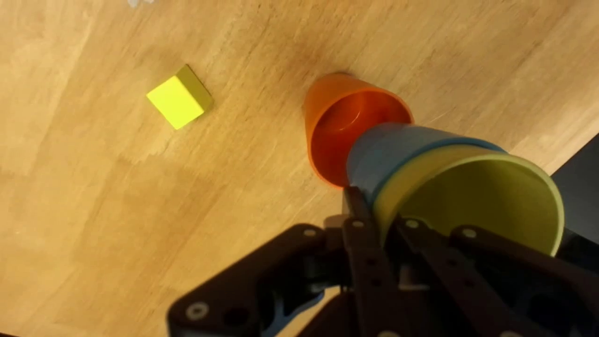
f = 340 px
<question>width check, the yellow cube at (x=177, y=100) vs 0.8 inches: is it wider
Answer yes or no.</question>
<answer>Yes</answer>
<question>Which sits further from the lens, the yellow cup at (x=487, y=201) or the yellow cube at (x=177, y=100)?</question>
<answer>The yellow cube</answer>
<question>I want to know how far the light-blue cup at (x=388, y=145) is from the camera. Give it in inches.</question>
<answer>6.7 inches</answer>
